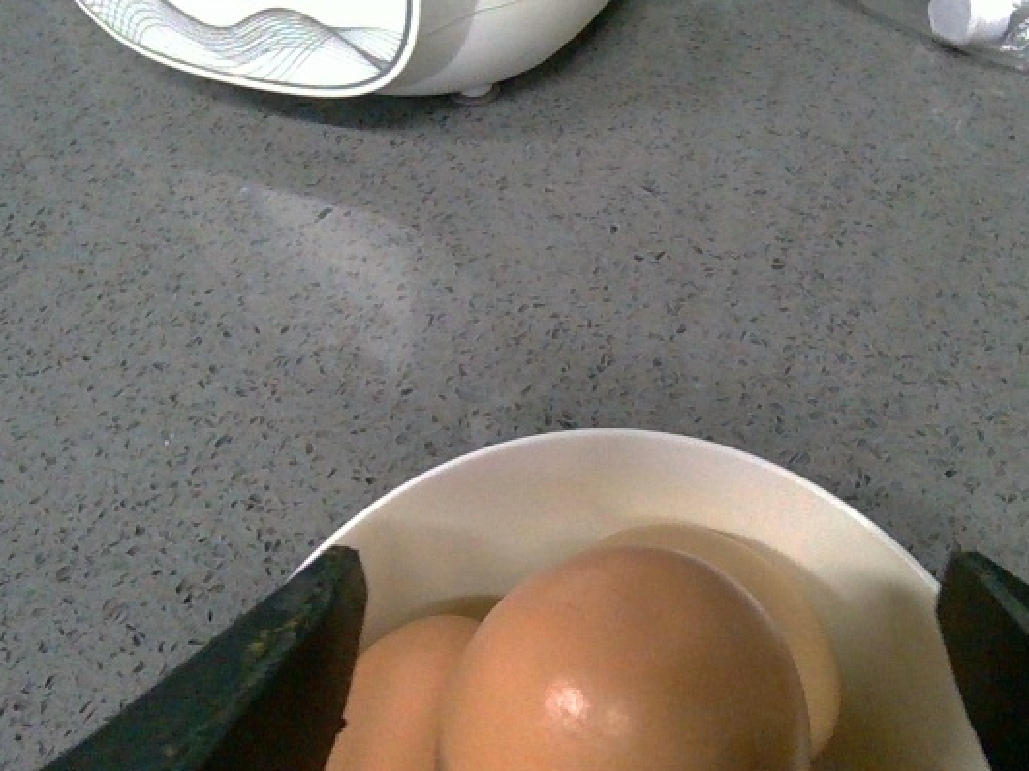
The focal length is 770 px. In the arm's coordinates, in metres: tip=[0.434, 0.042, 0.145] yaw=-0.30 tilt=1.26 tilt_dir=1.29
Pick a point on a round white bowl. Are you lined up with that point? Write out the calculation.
Round white bowl: pixel (500, 514)
Spot straight below the gripper: (637, 742)
Offset right in the image: about -0.023 m
Offset up in the image: about 0.025 m
Image right, in the arm's axes = (cos(yaw), sin(yaw)) = (cos(-0.30), sin(-0.30)) = (0.955, -0.296)
Image up, in the arm's axes = (-sin(yaw), cos(yaw)) = (0.296, 0.955)
Move = offset right * image right + offset up * image up = -0.023 * (0.955, -0.296) + 0.025 * (0.296, 0.955) = (-0.015, 0.031) m
Goal = tip + move = (0.434, 0.042) + (-0.015, 0.031) = (0.419, 0.073) m
Length of the move = sqrt((-0.015)^2 + 0.031^2) = 0.034 m
Lined up (within 0.02 m)? 0.034 >= 0.02, so no
